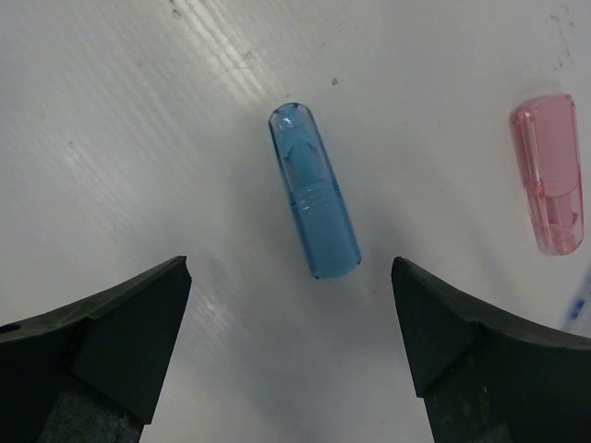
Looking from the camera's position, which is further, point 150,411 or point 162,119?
point 162,119

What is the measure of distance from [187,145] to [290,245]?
6.9 centimetres

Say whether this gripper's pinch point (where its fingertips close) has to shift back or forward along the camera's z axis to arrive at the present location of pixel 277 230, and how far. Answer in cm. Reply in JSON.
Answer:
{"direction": "forward", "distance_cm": 3.3}

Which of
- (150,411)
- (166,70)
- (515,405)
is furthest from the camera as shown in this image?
(166,70)

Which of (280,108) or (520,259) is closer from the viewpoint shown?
(280,108)

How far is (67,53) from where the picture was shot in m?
0.152

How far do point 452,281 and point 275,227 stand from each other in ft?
0.338

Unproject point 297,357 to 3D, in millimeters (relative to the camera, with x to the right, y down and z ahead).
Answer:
(-3, 77, 202)

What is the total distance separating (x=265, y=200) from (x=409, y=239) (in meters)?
0.078

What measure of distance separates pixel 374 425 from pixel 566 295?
0.453ft

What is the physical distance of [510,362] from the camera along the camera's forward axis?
6.3 cm

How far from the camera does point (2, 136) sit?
157 mm

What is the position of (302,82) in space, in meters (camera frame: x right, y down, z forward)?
(-0.001, -0.062, 0.165)

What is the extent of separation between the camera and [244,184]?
174mm

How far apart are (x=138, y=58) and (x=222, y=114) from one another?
0.042 meters

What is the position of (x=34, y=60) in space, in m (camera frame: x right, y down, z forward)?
(-0.114, -0.067, 0.151)

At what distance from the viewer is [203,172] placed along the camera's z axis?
17.1cm

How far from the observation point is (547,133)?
173 millimetres

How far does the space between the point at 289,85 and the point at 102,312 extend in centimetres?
12.2

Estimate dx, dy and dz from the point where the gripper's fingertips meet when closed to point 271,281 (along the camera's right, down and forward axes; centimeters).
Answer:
(-1.1, 1.3, 3.9)

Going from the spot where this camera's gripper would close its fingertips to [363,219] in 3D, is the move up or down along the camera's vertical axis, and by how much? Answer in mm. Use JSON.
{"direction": "up", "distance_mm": 19}

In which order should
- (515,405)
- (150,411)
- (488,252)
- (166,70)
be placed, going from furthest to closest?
(488,252) → (166,70) → (150,411) → (515,405)

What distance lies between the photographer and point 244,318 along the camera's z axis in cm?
19.2

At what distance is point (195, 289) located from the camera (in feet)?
0.607

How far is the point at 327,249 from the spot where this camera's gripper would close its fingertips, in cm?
3.0

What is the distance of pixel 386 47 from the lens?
0.166 m

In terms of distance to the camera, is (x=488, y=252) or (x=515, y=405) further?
(x=488, y=252)
